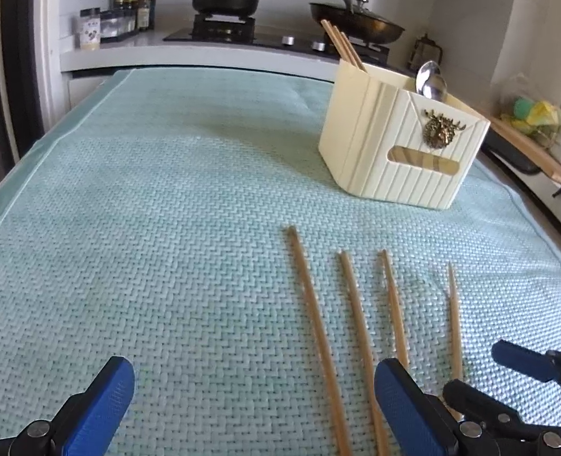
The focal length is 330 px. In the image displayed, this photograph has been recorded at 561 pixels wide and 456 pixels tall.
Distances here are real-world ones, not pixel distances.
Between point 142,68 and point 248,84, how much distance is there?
26.7 centimetres

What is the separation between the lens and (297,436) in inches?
5.53

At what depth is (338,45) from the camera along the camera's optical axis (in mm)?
340

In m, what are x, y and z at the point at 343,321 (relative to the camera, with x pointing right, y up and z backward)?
(0.042, -0.061, -0.207)

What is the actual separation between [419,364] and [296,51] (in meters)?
0.821

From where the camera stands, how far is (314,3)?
0.867 metres

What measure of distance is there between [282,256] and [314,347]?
79 mm

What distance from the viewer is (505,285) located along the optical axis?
0.281 meters

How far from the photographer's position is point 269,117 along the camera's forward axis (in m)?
0.481

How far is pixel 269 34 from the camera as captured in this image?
43.52 inches

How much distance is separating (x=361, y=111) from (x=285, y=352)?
23.3 centimetres

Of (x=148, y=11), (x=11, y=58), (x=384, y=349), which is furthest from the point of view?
(x=148, y=11)

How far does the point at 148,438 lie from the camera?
124 millimetres

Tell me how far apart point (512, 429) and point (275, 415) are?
0.126 metres

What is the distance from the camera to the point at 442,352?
0.197 metres

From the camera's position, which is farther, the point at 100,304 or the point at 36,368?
the point at 100,304

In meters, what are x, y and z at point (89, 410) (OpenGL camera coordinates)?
(-0.051, -0.048, -0.066)

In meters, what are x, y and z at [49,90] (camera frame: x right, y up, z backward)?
(-0.531, 0.353, -0.586)

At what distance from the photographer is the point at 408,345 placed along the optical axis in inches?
7.92

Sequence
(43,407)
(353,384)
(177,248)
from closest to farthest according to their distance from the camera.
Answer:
(43,407)
(353,384)
(177,248)

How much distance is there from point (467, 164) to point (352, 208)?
15.2 centimetres

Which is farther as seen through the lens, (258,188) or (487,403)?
(258,188)

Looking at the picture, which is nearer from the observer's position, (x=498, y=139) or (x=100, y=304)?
(x=100, y=304)
